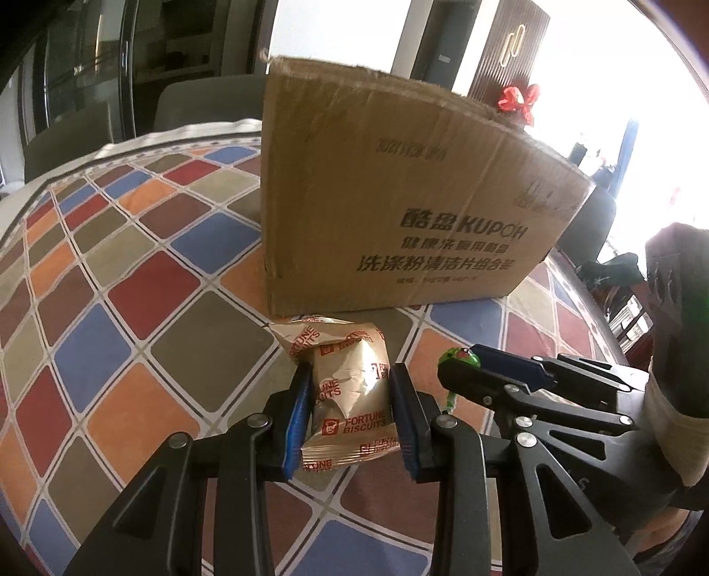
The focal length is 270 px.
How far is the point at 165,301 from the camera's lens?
171mm

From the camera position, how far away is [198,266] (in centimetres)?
19.7

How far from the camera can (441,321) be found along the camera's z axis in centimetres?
21.2

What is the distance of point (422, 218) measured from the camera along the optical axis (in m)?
0.135

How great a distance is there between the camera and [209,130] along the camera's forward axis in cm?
41.0

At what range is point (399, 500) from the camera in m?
0.123

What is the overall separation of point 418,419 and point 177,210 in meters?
0.295

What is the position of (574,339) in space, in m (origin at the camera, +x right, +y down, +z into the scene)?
(0.260, 0.044, 0.238)

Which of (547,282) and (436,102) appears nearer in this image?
(436,102)

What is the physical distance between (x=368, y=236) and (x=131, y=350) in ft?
0.572

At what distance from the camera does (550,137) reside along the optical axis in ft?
6.846

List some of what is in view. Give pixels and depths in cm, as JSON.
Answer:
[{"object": "red bow", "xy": [516, 100], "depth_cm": 163.9}, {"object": "tall KUPOH cardboard box", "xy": [399, 212], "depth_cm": 12.8}]

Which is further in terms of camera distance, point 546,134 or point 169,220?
point 546,134

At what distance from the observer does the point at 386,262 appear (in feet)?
0.518

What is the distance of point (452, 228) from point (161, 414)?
0.205 m

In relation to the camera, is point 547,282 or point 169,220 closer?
point 169,220

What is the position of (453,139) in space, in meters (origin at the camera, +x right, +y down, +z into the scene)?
(0.044, -0.070, 0.097)

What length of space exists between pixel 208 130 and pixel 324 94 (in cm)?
51.6
